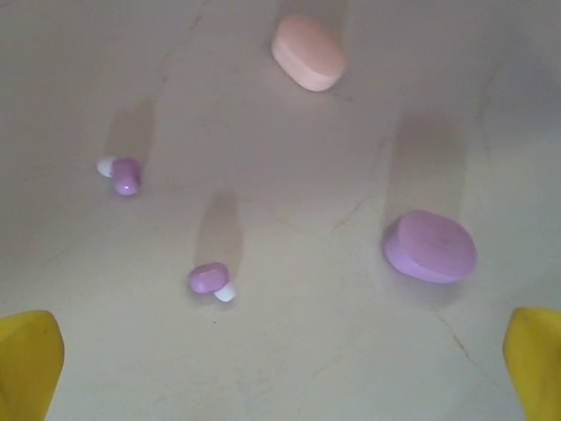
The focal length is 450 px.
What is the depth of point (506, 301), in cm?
31.0
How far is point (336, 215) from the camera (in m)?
0.294
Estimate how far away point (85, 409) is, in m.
0.202
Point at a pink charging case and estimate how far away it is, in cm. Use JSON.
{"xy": [308, 52], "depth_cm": 31.6}
